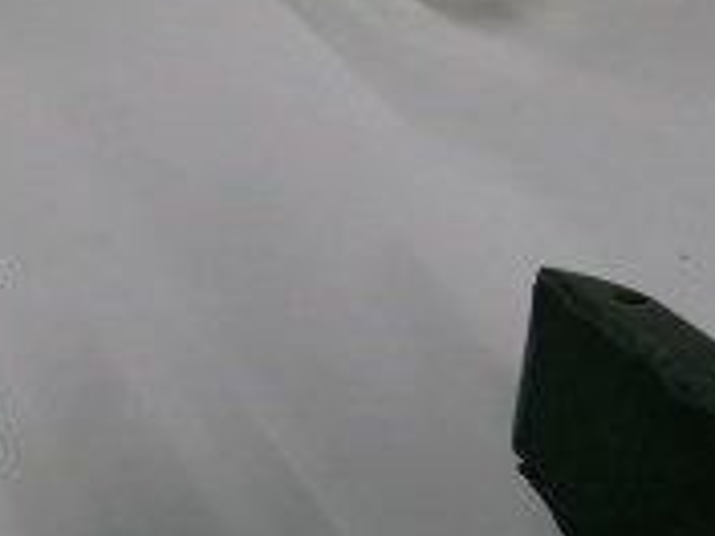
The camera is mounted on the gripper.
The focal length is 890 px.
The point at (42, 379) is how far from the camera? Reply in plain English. Relative to the camera, the point at (42, 379) sits at a depth of 139 millimeters.
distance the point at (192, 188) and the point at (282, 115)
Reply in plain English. The estimated distance from the point at (282, 115) to the point at (192, 188) is 28 millimeters.
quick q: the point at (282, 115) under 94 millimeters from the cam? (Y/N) N
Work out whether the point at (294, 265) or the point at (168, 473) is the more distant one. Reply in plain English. Between the point at (294, 265) and the point at (168, 473), the greater distance from the camera belongs to the point at (294, 265).
